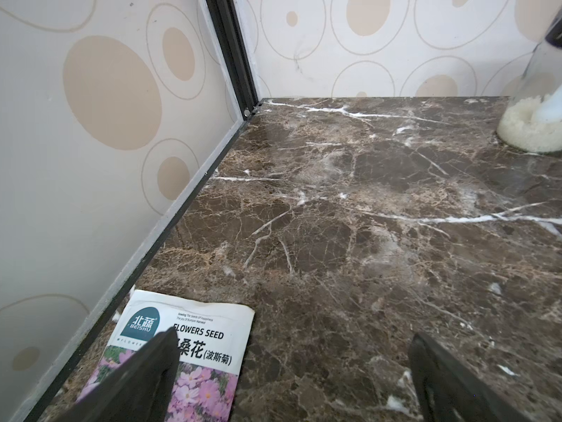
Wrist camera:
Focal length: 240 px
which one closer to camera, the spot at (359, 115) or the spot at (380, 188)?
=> The nearer one is the spot at (380, 188).
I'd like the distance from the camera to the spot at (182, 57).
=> 13.2 inches or so.
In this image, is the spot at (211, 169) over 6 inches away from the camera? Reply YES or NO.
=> YES
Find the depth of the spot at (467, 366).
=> Close to 5.5 inches.
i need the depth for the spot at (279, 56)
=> That's 15.7 inches.
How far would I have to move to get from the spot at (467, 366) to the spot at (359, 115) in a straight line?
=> It's about 11.4 inches.
